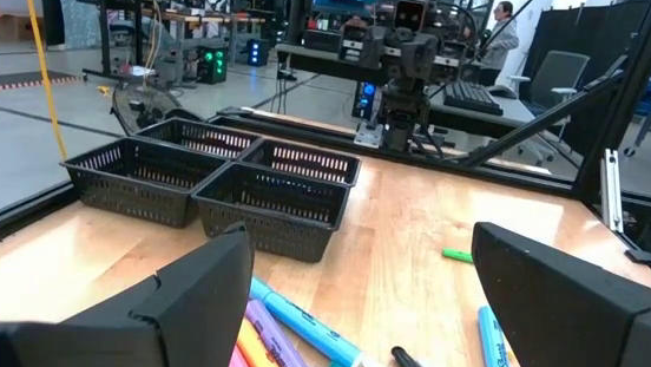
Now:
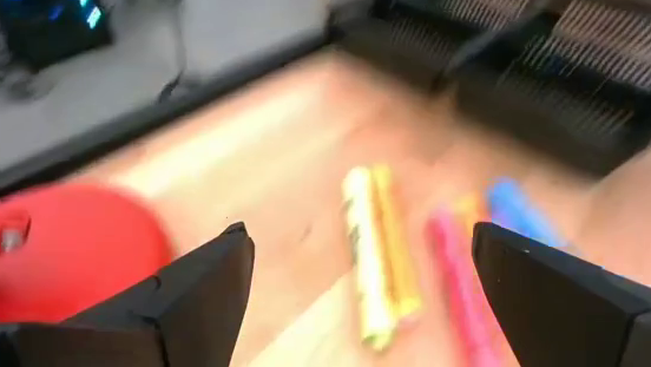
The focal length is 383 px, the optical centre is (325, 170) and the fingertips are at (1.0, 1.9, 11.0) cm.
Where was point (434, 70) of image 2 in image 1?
[181, 199]
